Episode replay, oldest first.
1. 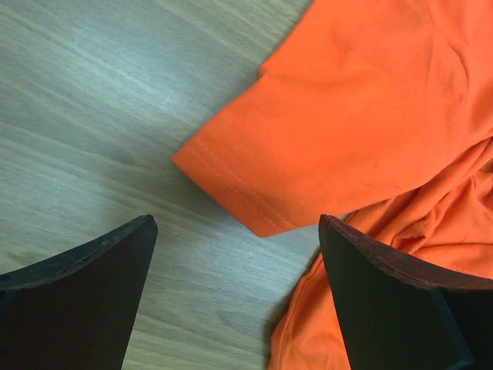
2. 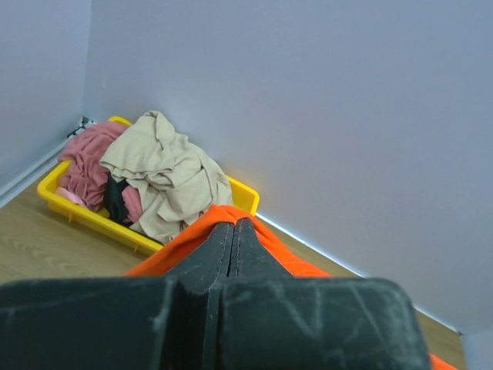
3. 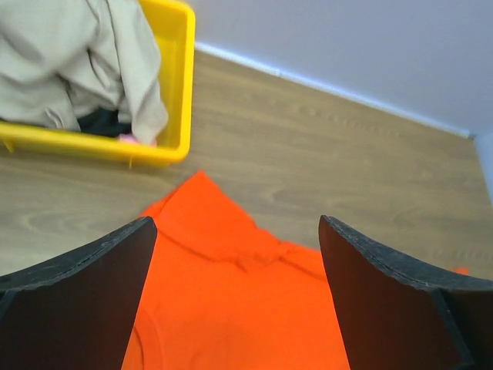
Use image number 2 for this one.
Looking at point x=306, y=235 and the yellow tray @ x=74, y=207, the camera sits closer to the yellow tray @ x=74, y=207.
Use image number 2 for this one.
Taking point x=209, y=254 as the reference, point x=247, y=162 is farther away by 579 millimetres.
